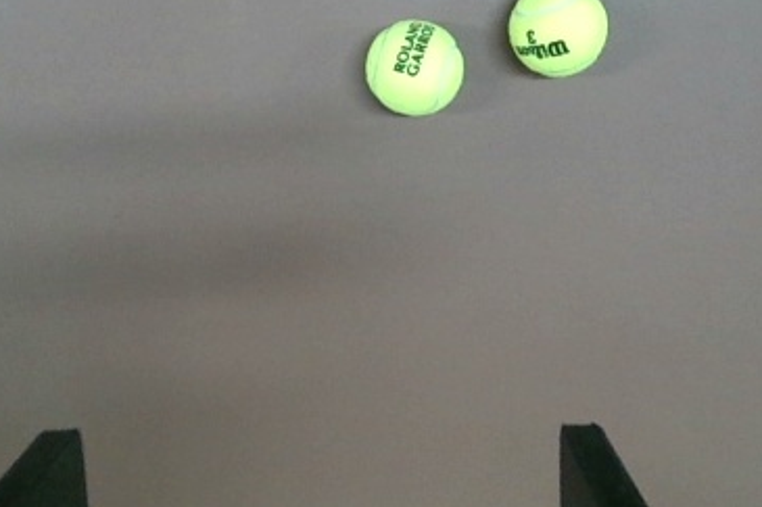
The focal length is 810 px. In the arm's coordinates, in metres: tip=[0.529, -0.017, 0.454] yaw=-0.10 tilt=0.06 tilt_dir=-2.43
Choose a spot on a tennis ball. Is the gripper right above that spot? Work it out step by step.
Tennis ball: at (416, 61)
Going straight down, the gripper lands at: (381, 129)
Offset right in the picture ≈ 0.026 m
Offset up in the picture ≈ 0.055 m
Picture right, in the arm's axes = (cos(yaw), sin(yaw)) = (cos(-0.10), sin(-0.10)) = (0.995, -0.100)
Picture up, in the arm's axes = (-sin(yaw), cos(yaw)) = (0.100, 0.995)
Move = offset right × picture right + offset up × picture up = 0.026 × (0.995, -0.100) + 0.055 × (0.100, 0.995) = (0.031, 0.052) m
Goal = tip + move = (0.529, -0.017) + (0.031, 0.052) = (0.560, 0.035) m
Length of the move = √(0.031² + 0.052²) = 0.061 m
Lined up (within 0.02 m)? 0.061 ≥ 0.02, so no
